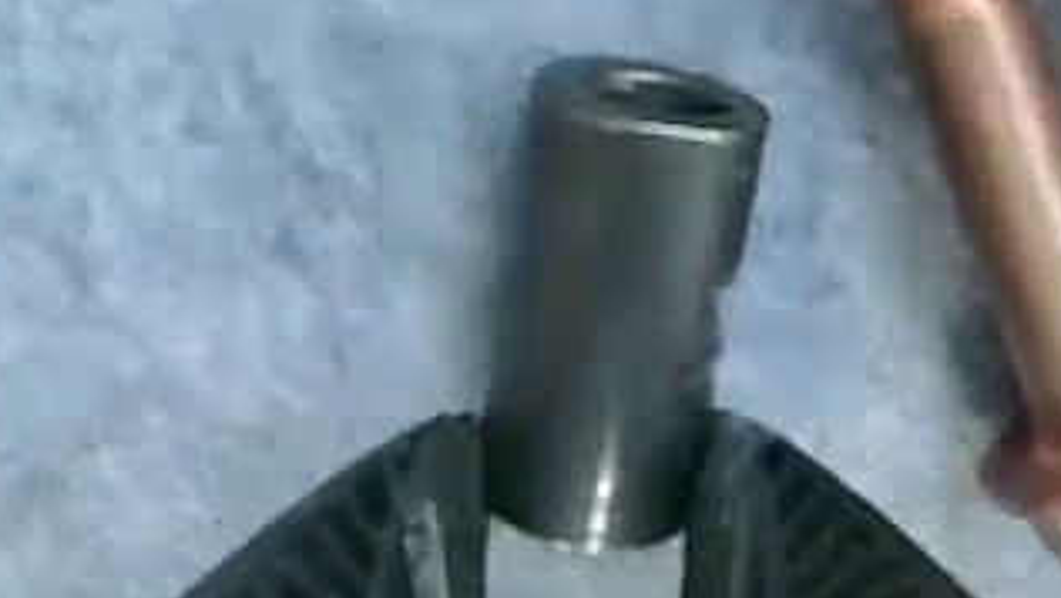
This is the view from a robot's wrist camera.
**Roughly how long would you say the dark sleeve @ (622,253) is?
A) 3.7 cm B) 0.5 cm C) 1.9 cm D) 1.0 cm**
A

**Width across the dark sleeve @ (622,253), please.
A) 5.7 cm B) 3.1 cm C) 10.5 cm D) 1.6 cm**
D

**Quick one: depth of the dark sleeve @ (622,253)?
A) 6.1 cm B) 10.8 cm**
B

